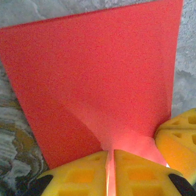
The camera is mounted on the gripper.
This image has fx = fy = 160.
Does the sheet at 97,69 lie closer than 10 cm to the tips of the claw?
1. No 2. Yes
2.
